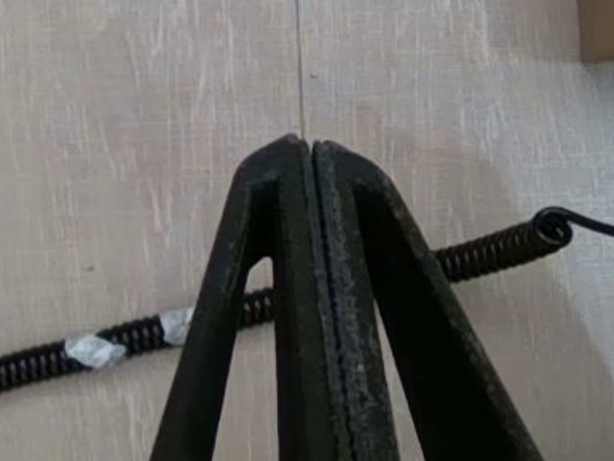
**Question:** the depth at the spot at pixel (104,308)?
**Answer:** 25.0 in

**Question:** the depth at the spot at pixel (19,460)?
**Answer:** 24.7 in

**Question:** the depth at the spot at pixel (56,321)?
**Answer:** 24.9 in

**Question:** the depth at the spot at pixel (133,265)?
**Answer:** 25.1 in

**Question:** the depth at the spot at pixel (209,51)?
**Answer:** 25.3 in

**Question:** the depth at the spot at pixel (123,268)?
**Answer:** 25.0 in

